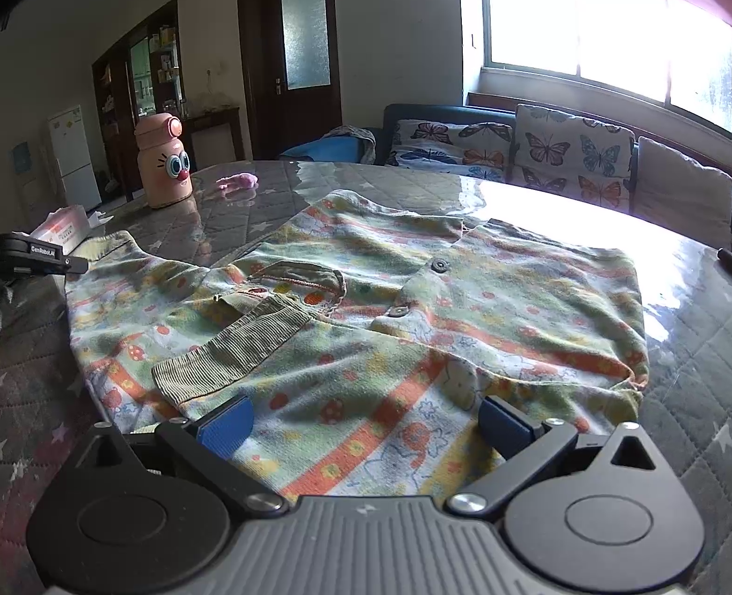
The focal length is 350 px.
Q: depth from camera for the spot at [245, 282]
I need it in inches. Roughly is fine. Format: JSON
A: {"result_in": 10}
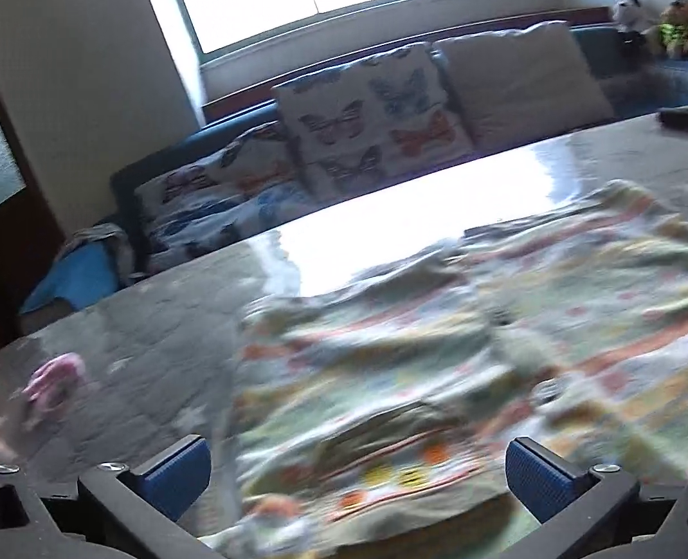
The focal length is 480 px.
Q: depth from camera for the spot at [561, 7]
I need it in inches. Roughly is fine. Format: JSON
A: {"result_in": 92}
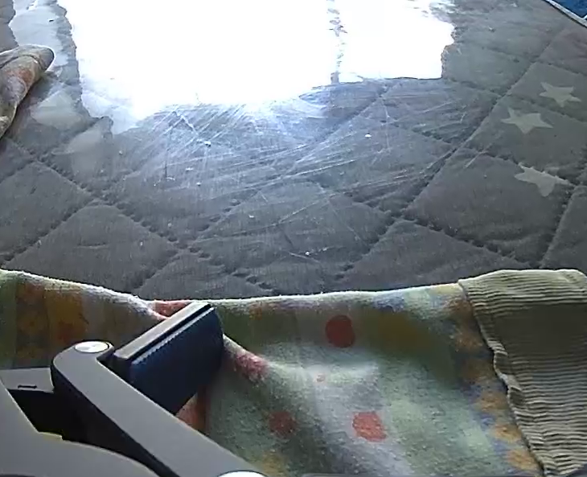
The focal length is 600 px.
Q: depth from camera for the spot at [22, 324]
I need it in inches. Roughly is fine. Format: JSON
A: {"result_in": 7}
